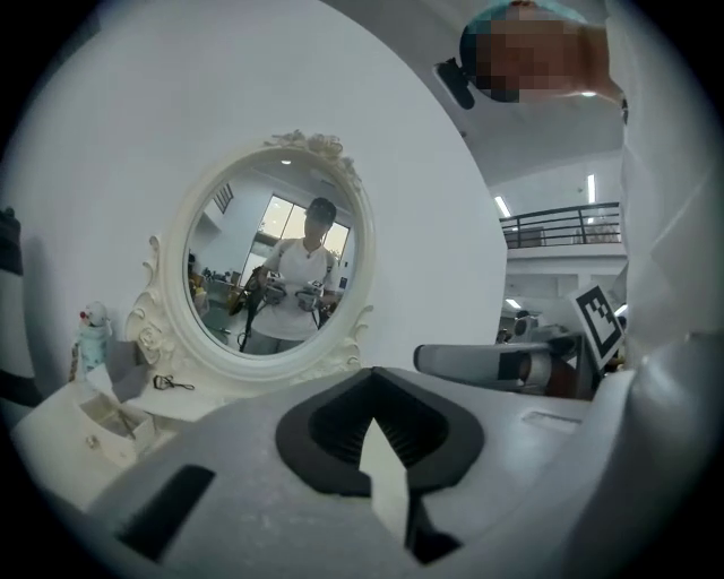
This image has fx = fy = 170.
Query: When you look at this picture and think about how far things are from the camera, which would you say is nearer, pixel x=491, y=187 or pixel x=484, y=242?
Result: pixel x=484, y=242
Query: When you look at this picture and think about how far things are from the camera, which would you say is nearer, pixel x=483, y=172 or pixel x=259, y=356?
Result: pixel x=259, y=356
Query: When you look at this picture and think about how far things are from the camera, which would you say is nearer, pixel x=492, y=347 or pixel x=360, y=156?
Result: pixel x=492, y=347
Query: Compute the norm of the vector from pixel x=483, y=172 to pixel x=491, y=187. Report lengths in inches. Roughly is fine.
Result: 18
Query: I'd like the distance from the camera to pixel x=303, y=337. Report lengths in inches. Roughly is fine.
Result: 18
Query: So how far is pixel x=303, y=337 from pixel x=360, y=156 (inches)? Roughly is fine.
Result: 24
